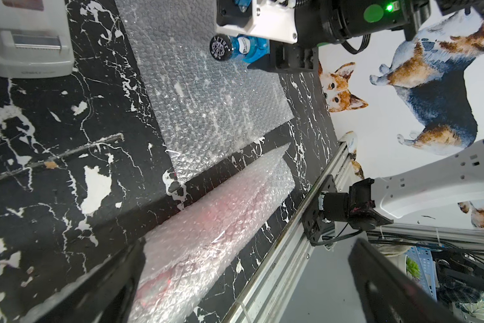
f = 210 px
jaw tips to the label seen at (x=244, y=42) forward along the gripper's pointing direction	199 millimeters
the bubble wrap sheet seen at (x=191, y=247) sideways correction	54 millimeters to the left
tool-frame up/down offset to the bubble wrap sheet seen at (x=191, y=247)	95 millimeters down
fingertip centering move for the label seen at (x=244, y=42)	5 millimeters to the left / 61 millimeters up
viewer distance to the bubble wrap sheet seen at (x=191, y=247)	201 millimeters
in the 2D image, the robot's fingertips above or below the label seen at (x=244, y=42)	below
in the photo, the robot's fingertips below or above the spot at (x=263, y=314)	above
